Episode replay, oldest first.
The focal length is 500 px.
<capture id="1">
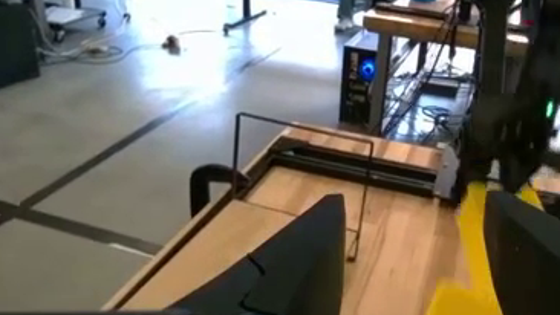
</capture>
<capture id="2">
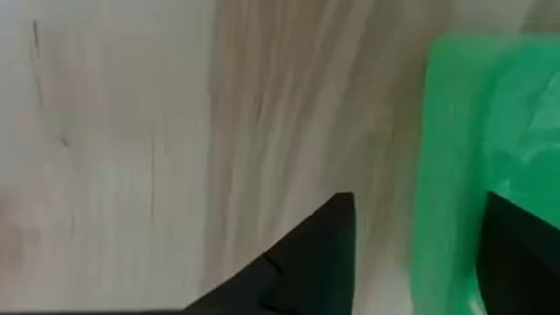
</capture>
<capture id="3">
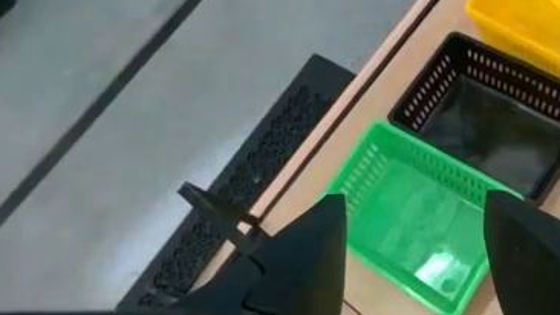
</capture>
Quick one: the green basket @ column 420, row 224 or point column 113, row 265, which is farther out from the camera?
Looks like point column 113, row 265.
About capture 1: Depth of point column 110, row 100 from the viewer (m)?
About 3.4 metres.
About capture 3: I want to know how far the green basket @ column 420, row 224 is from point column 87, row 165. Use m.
Around 1.6 metres, point to point.
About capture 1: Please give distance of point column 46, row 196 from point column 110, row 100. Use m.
It's about 1.1 metres.
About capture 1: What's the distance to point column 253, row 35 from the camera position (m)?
4.7 metres or so.
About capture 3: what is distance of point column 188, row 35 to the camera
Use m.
The camera is 1.9 metres from point column 188, row 35.
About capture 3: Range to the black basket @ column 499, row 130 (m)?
0.5 metres or so.
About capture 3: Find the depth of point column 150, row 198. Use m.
I'd say 1.7 metres.
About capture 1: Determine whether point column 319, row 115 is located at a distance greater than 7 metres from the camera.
No
